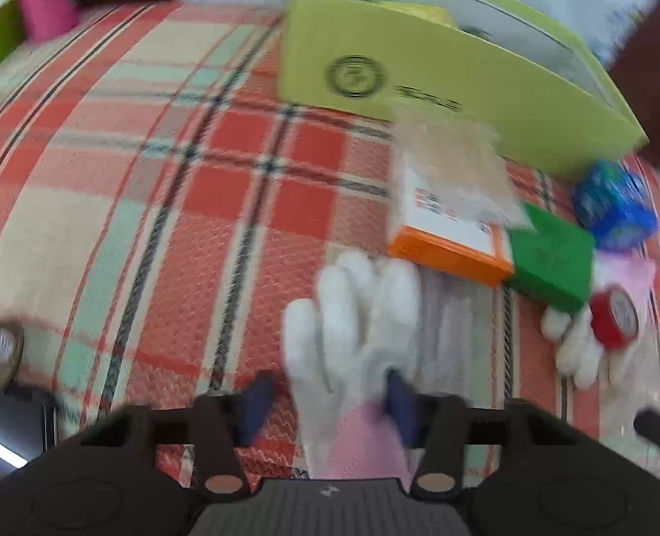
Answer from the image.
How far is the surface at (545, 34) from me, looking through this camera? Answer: 262mm
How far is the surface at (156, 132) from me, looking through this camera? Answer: 201mm
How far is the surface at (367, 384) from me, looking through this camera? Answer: 139mm
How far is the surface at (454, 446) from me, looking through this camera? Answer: 69mm
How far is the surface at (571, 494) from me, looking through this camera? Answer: 46mm
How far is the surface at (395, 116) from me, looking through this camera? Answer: 210mm
